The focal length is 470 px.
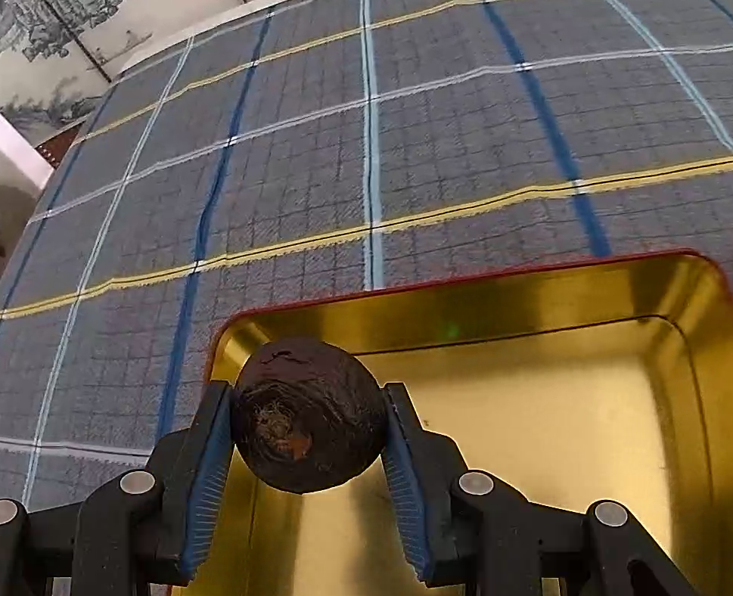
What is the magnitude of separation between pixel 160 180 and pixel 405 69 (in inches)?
7.63

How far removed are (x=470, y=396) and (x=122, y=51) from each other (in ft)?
4.27

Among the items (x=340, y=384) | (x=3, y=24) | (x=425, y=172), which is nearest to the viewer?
(x=340, y=384)

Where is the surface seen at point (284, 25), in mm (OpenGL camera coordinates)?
(-72, 264, -391)

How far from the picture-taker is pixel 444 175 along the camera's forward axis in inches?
9.15

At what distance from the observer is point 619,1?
27.2 centimetres

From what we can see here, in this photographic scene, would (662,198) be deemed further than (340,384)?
Yes

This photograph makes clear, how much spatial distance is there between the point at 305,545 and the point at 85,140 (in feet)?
1.48

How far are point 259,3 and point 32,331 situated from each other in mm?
427

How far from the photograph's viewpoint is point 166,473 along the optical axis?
7.9 centimetres

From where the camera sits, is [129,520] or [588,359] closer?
[129,520]

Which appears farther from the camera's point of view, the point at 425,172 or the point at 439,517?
the point at 425,172

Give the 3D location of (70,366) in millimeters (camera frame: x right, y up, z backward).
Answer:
(-181, -45, -244)

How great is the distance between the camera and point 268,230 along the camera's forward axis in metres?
0.25

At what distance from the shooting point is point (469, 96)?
0.849 feet

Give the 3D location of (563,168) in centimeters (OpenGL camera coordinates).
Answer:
(10.0, 6.3, -21.2)

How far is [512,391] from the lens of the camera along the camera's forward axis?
0.555 ft

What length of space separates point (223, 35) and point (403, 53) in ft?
0.80

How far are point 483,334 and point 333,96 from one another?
0.21 metres

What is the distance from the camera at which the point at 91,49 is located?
99.0cm

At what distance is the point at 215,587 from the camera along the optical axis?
0.13 metres

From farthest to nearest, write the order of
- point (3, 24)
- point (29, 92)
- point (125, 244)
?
point (29, 92), point (3, 24), point (125, 244)

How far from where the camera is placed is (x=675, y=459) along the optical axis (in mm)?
136
